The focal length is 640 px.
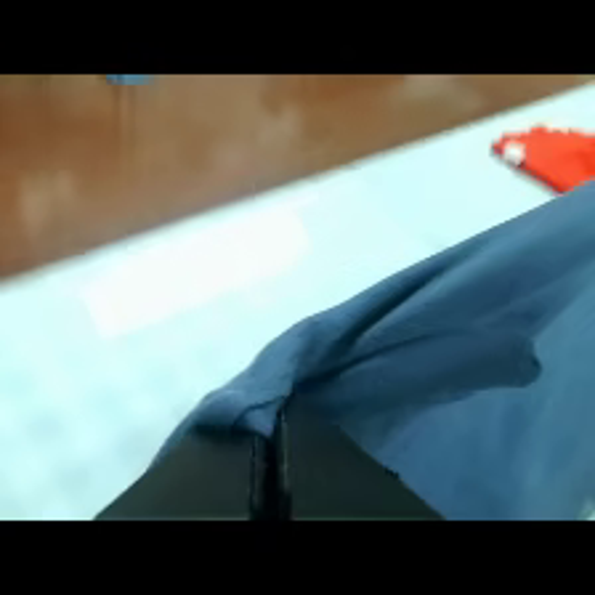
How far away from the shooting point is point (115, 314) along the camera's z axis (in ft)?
2.875

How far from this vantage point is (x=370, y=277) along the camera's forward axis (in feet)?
3.337

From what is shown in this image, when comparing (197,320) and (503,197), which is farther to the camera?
(503,197)

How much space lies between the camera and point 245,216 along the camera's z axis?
1.063 metres

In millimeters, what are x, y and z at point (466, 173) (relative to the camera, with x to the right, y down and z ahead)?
(369, -262, 1247)

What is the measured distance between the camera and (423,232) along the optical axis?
3.633ft

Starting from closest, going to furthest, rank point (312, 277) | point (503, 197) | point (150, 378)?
point (150, 378)
point (312, 277)
point (503, 197)

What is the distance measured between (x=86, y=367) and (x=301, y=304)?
32.3cm

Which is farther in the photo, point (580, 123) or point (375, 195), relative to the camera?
point (580, 123)

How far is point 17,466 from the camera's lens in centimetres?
70.6

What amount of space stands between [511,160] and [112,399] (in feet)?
3.068

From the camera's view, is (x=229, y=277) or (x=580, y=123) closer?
(x=229, y=277)

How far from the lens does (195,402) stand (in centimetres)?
80.0

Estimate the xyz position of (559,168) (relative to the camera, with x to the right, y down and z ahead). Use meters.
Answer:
(0.559, -0.277, 1.265)

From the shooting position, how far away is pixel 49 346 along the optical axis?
0.823 m

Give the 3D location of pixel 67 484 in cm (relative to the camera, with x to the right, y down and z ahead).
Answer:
(-23.1, 19.5, 70.3)

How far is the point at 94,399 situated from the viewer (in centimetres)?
78.1

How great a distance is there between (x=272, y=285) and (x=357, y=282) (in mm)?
139

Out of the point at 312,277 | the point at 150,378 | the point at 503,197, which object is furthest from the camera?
the point at 503,197

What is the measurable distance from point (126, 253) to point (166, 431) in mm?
314

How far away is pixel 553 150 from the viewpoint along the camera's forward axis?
1305 millimetres

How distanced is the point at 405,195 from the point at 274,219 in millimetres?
265

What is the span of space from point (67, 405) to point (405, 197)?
0.705m
